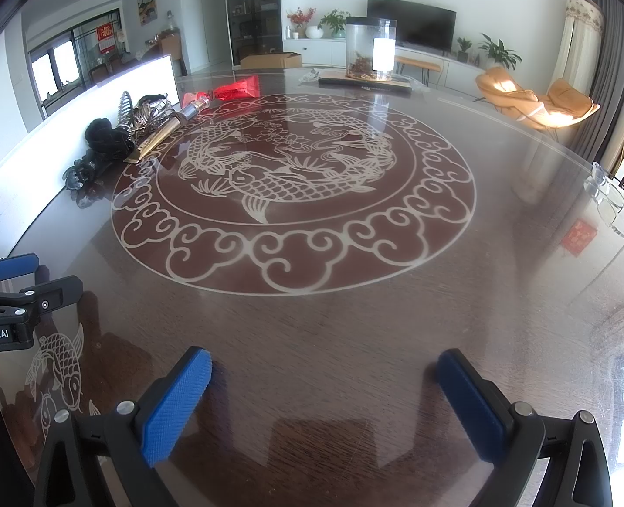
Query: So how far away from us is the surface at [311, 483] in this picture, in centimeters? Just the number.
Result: 7.6
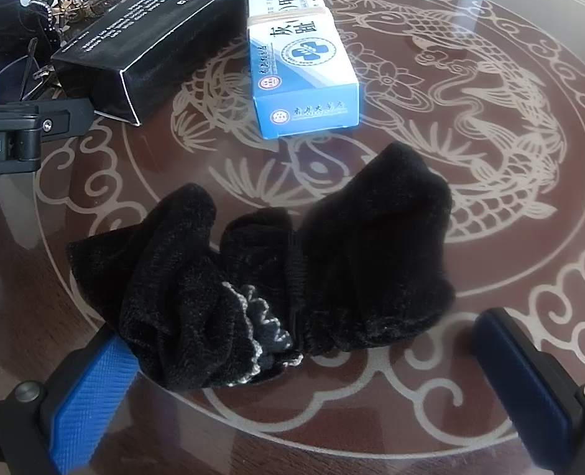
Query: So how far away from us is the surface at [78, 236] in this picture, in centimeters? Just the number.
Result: 13.5
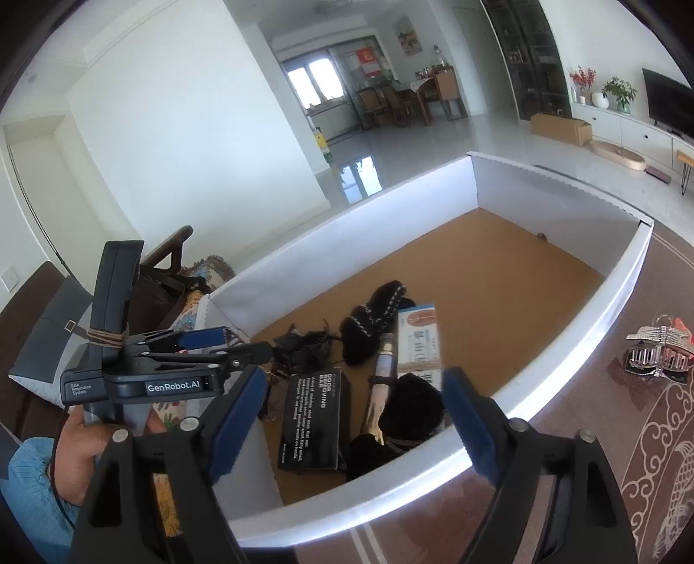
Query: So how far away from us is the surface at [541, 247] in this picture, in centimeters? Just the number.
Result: 28.9
